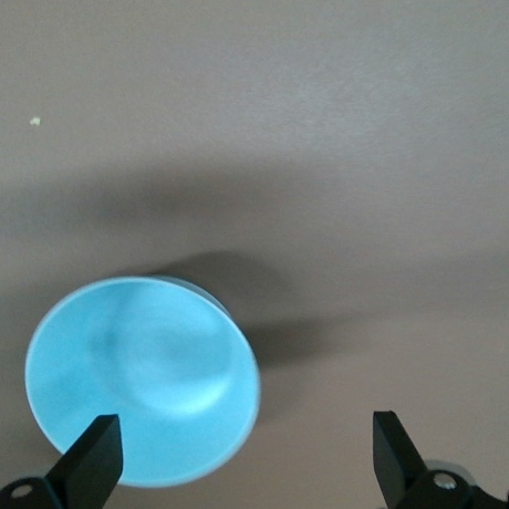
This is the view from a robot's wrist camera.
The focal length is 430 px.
Ignoring sideways offset, the blue bowl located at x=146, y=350 is ahead of the fingertips along the tool axis by 98 millimetres.
Laterally, the blue bowl lies away from the gripper tips by 67 millimetres left.
